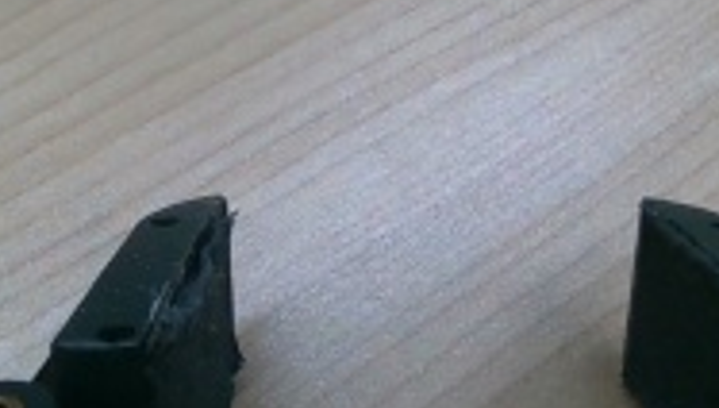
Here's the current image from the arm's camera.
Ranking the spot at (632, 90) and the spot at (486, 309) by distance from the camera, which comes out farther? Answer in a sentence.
The spot at (632, 90) is further away.
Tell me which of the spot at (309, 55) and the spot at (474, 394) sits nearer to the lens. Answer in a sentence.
The spot at (474, 394) is closer to the camera.
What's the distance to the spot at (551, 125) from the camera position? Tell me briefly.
13.0 cm from the camera.
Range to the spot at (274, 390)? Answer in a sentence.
The depth is 10.7 cm.
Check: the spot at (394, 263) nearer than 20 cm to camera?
yes
